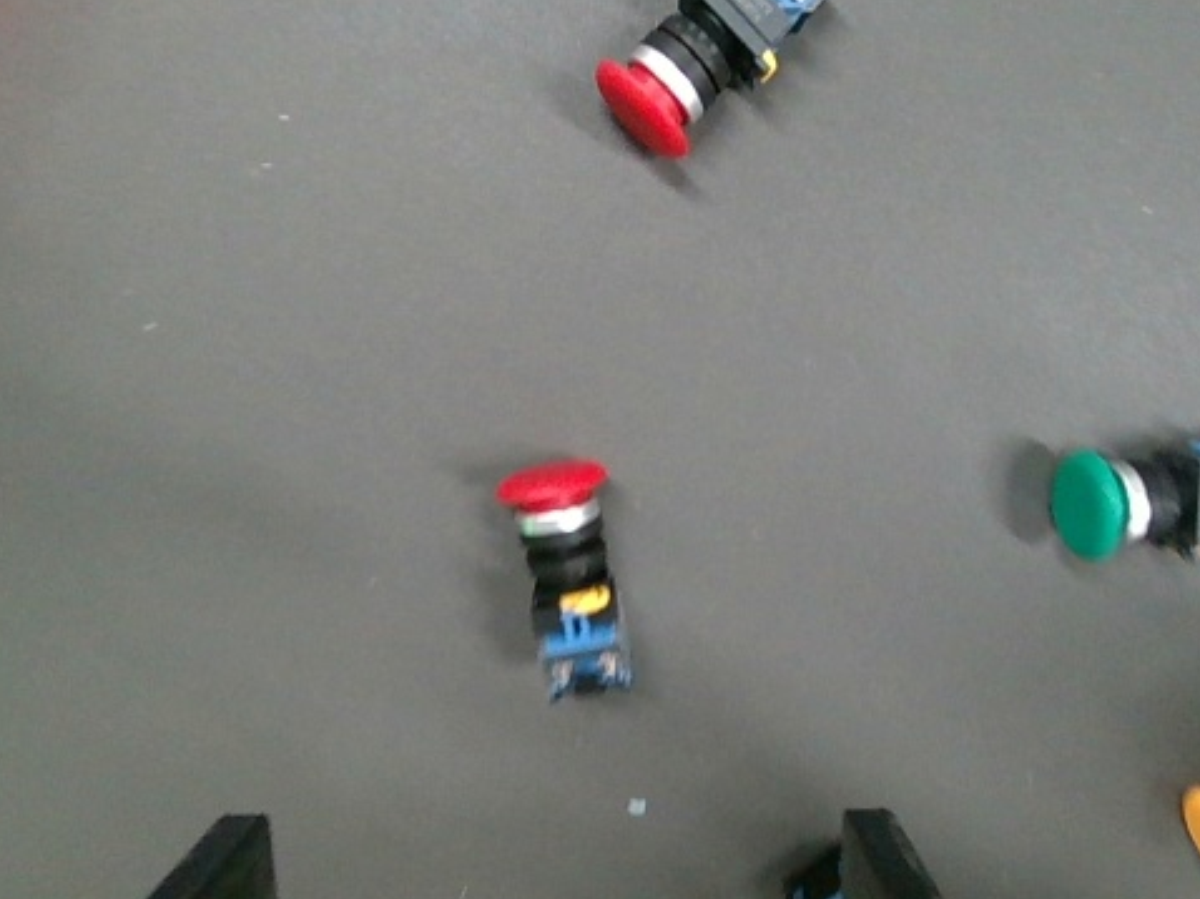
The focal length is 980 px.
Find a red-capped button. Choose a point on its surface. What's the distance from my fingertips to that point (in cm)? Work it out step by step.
Where the fingertips would meet: pixel (561, 876), depth ≈ 16.4 cm
Red-capped button: pixel (641, 101), depth ≈ 29.8 cm
Forward = object depth - fingertip depth = 29.8 - 16.4 = 13.4 cm
Right of the fingertips ≈ 1.6 cm
Down from the fingertips ≈ -18.7 cm
Straight-line distance = √(forward² + right² + down²) = √(13.4² + 1.6² + (-18.7)²) = 23.1 cm
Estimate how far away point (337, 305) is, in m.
0.337
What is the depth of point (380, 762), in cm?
37.7
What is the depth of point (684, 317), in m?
0.341
